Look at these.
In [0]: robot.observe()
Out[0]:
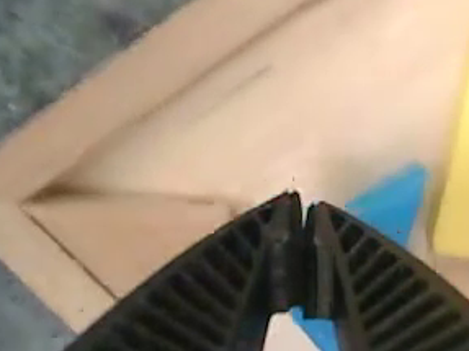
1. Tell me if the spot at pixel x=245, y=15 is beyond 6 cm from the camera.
yes
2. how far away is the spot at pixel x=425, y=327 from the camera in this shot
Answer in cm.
9.3 cm
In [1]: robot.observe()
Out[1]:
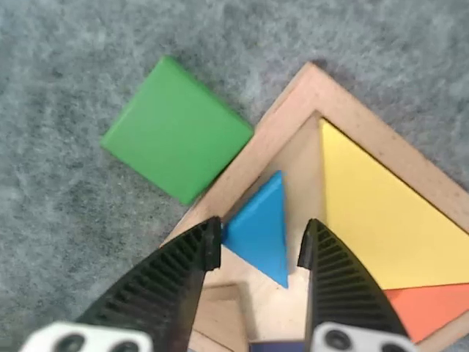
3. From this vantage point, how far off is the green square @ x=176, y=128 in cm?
10.8 cm
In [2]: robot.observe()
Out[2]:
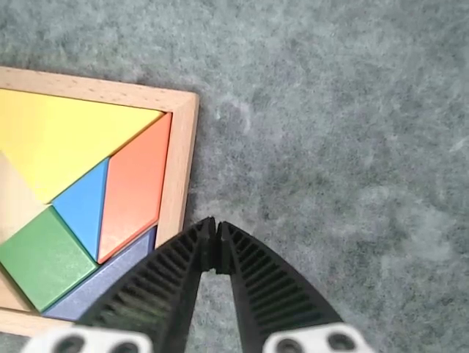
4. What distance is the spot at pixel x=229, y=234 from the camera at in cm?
12.0 cm
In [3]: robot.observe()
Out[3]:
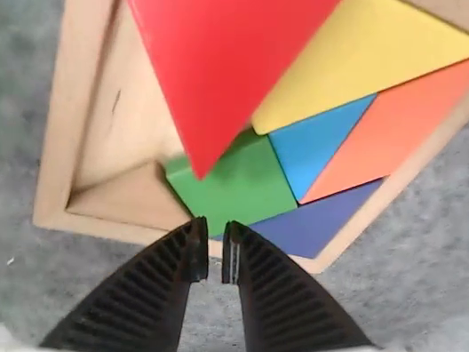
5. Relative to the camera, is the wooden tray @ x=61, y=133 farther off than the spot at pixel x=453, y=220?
no
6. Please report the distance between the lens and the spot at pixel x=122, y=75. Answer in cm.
11.4 cm
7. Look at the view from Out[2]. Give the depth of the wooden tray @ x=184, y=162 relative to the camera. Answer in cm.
14.7 cm
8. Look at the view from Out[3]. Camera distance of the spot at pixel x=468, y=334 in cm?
26.3 cm
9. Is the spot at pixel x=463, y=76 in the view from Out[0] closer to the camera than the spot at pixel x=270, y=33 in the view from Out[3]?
no
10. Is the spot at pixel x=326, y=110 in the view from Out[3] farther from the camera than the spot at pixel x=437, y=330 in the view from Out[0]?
yes
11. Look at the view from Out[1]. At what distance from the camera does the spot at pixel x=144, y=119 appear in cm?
10.7 cm
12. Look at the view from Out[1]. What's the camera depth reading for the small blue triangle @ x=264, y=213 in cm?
12.1 cm
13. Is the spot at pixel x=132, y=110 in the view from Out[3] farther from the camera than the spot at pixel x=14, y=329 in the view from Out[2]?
no
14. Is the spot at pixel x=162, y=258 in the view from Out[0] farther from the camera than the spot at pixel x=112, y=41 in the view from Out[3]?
yes
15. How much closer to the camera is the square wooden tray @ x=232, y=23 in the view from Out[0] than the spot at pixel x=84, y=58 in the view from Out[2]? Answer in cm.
3.5 cm
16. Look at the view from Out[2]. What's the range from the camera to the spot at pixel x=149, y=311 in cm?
8.4 cm
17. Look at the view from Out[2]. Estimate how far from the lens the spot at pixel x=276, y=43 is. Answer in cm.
15.2 cm
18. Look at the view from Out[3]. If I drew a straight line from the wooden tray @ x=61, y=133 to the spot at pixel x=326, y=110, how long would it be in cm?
7.9 cm
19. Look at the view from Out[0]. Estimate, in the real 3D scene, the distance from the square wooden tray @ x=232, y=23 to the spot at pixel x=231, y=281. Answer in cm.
4.2 cm
